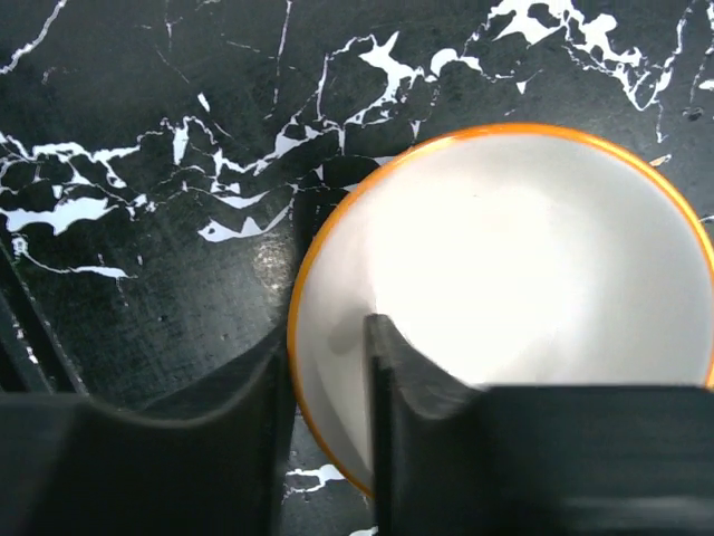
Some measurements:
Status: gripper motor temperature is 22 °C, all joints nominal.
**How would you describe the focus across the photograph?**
The veined surface is fairly sharp, while the dark shapes at the bottom edge are blurred.

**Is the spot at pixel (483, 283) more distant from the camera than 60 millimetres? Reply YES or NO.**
YES

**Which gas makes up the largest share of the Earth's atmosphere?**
Nitrogen

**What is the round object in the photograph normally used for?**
It is normally used for holding or serving food.

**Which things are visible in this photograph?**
The photograph shows a white bowl-like dish with an orange rim, a black surface with white veining, and dark gripper fingers.

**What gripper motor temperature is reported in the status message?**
The reported gripper motor temperature is 22 °C.

